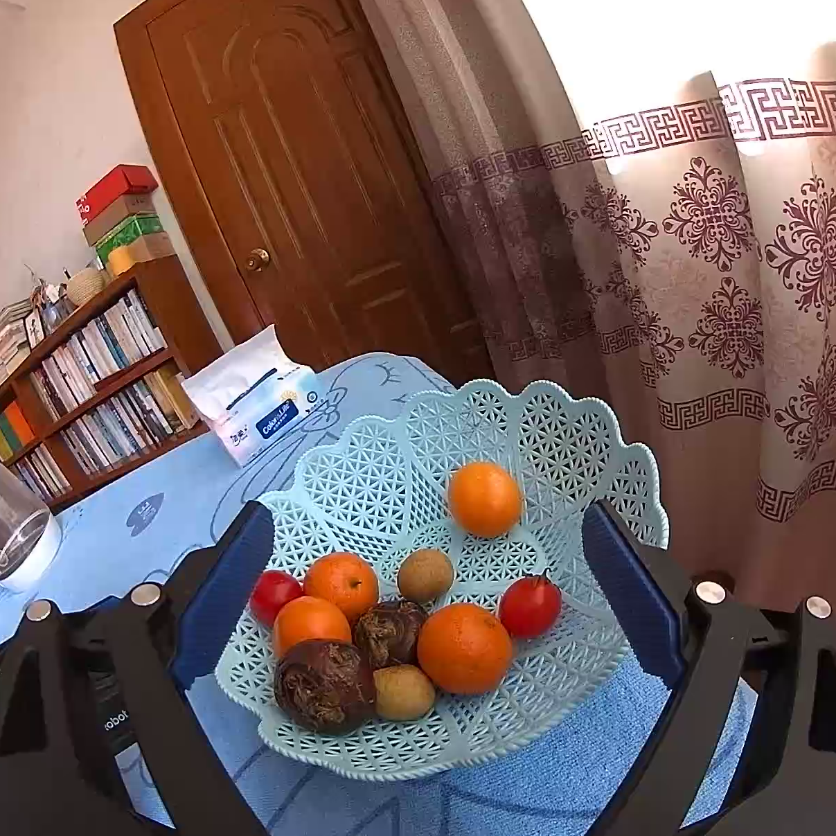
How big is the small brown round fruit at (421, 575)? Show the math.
Physical size ≈ 2.7 cm
Endpoints: (397, 575), (454, 575)
Size in the image = 454 - 397 = 57 px
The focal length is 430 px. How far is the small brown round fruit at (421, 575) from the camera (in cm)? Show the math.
Depth = focal length * physical size / size in the image = 430 * 2.7 / 57 = 20.4 cm
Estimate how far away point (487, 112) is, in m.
0.701
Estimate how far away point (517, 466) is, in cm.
23.9
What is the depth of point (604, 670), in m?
0.093
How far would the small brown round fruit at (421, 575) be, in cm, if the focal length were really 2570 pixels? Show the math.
Depth = focal length * physical size / size in the image = 2570 * 2.7 / 57 = 121.7 cm
